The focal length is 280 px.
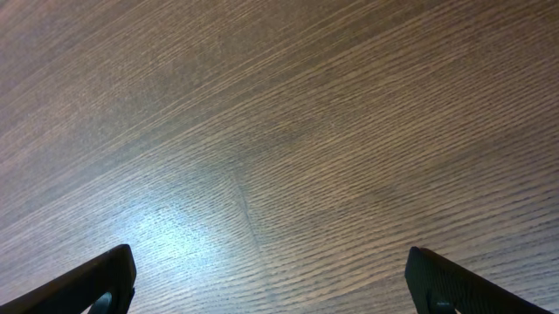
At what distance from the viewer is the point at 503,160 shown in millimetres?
153

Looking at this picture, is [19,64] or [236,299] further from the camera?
[19,64]

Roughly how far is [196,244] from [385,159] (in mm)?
144

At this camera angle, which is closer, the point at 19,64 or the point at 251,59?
the point at 251,59

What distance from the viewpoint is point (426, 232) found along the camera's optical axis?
162mm

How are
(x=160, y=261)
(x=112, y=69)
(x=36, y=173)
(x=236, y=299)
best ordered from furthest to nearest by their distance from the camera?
(x=36, y=173)
(x=112, y=69)
(x=160, y=261)
(x=236, y=299)

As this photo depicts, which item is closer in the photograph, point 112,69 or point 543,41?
point 543,41

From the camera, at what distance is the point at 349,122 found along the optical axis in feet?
0.590

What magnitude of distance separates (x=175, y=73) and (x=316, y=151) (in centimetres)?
13.0

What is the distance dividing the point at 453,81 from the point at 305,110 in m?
0.089

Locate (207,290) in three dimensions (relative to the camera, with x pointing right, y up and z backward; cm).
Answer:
(-5.0, -9.6, -20.2)

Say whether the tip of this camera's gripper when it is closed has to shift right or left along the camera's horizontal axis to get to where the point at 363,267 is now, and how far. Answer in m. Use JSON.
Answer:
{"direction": "right", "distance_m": 0.053}

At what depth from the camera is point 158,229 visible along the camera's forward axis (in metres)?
0.219

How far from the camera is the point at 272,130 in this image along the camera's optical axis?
195 mm

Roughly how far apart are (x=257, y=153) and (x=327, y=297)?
0.104m

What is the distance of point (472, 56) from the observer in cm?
16.1

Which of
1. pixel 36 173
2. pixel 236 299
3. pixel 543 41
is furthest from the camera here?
pixel 36 173

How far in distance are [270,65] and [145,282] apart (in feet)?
0.623

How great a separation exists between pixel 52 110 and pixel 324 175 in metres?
0.264

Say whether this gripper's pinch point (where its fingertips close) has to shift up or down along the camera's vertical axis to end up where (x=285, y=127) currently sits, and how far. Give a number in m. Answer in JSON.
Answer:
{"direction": "up", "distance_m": 0.054}

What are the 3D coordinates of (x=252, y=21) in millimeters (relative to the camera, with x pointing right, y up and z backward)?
(-18, 99, -207)

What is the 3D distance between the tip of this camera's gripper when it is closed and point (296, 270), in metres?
0.098

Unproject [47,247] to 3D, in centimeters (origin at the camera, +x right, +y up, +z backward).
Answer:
(-20.8, -8.3, -25.5)

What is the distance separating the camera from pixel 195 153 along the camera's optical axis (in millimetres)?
214

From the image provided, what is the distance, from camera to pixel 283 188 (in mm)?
190

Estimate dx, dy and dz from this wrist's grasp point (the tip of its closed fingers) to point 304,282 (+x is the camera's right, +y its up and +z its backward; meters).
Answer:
(0.018, -0.046, -0.086)

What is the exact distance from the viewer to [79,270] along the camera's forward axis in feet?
0.235
